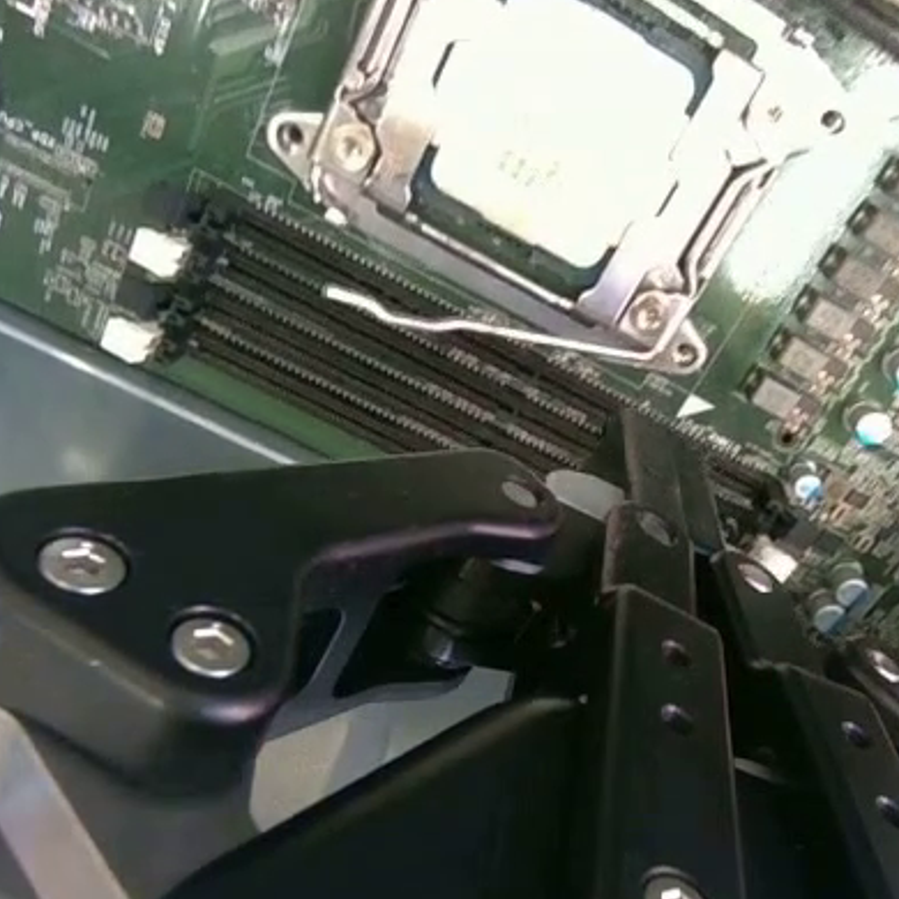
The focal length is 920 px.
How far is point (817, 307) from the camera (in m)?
0.196
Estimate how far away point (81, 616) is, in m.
0.066
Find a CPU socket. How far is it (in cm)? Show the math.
Position in the image: (558, 137)
Endpoints: (370, 10), (732, 240)
Size in the image = √((732 - 370)² + (240 - 10)²) = 429 px
Actual size ≈ 8.3 cm
Depth = focal length × actual size / size in the image = 920 × 8.3 / 429 = 17.8 cm
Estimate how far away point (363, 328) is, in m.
0.204
